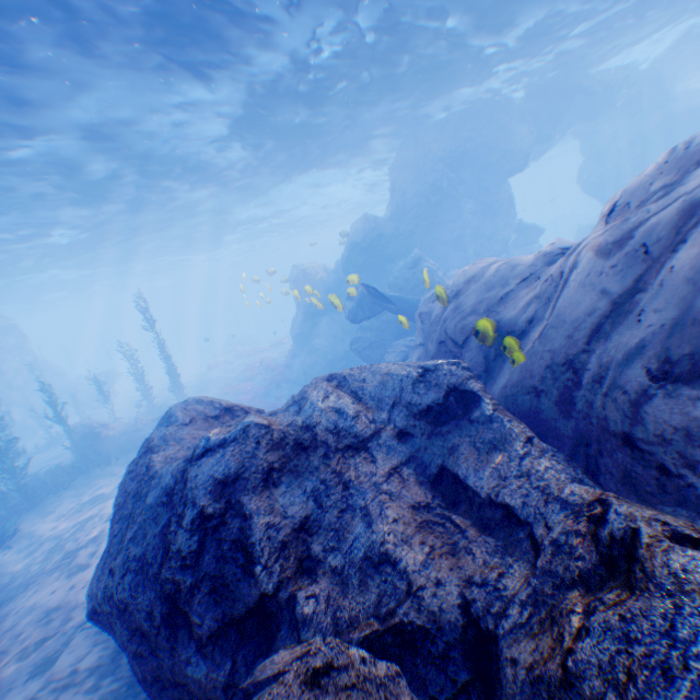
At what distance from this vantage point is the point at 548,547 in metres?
2.36

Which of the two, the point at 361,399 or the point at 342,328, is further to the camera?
the point at 342,328

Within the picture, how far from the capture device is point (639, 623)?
4.87 feet

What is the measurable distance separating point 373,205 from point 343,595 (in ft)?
160

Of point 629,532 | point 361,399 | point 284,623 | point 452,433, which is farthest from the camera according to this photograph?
point 361,399

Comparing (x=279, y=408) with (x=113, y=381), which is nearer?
(x=279, y=408)

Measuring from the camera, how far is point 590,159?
29.9 m

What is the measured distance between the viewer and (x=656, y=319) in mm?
2988

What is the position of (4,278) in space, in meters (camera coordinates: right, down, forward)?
(-28.73, -5.96, 29.14)

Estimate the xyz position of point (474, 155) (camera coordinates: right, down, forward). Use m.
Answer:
(8.23, -12.87, 23.20)

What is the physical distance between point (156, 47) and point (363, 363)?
17524 millimetres

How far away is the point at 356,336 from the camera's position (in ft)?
61.0

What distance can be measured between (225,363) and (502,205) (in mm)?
28092

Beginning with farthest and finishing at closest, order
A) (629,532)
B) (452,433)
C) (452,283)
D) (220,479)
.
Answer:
(452,283) > (452,433) > (220,479) > (629,532)

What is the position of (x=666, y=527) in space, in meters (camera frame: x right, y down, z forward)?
(1.67, 0.94, 1.85)

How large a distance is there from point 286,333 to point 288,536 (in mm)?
44631

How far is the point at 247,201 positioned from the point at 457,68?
17609 mm

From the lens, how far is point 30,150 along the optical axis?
1320 centimetres

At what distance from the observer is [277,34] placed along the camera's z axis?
436 inches

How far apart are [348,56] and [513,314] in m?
13.4

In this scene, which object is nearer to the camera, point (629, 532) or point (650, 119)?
point (629, 532)

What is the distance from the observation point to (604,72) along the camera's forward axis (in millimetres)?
22141

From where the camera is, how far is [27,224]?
1983 centimetres
